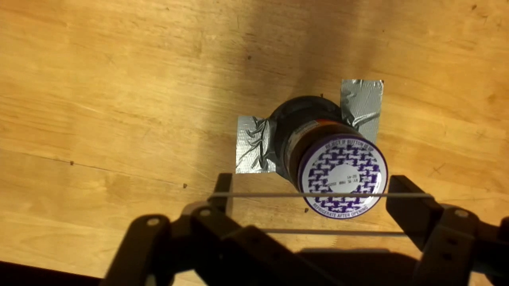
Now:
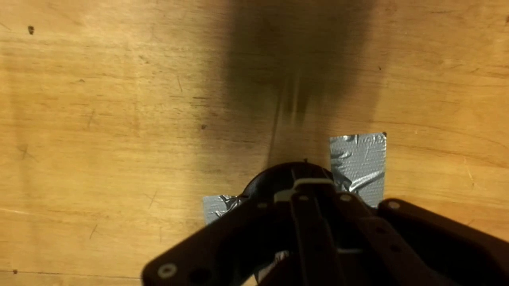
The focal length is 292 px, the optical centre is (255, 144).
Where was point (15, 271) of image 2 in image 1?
[71, 163]
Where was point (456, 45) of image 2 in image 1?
[437, 21]
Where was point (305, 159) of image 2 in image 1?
[321, 94]
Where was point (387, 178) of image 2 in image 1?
[381, 118]
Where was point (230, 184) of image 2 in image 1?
[261, 108]
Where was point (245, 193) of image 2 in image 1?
[273, 115]
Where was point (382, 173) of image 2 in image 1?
[378, 114]
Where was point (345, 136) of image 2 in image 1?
[353, 80]
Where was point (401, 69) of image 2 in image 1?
[397, 33]
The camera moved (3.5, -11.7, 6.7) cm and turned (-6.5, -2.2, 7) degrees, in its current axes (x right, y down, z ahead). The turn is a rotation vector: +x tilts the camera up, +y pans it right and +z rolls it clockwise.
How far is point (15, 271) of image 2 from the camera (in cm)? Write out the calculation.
Match in image 1: (71, 163)
Lens distortion: small
Corrected for the turn = (71, 163) rotated by (6.5, 2.2, -7) degrees = (89, 151)
Shift in y = 151 − 271 = -120 px
Pixels from centre = 151 − 144 = 7 px
Depth = (focal length × move down − pixels from centre × move ahead) ÷ shift = (292 × (-11.7) − 7 × 6.7) ÷ (-120) = (-3416.4 − 46.9) ÷ (-120) = -3463.3 ÷ (-120) = 28.9 cm
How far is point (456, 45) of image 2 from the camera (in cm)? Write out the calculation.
Match in image 1: (437, 21)
Lens distortion: small
Corrected for the turn = (437, 21) rotated by (6.5, 2.2, -7) degrees = (445, -48)
Shift in y = -48 − 45 = -93 px
Pixels from centre = -48 − 144 = -192 px
Depth = (focal length × move down − pixels from centre × move ahead) ÷ shift = (292 × (-11.7) − (-192) × 6.7) ÷ (-93) = (-3416.4 − (-1286.4)) ÷ (-93) = -2130 ÷ (-93) = 22.9 cm
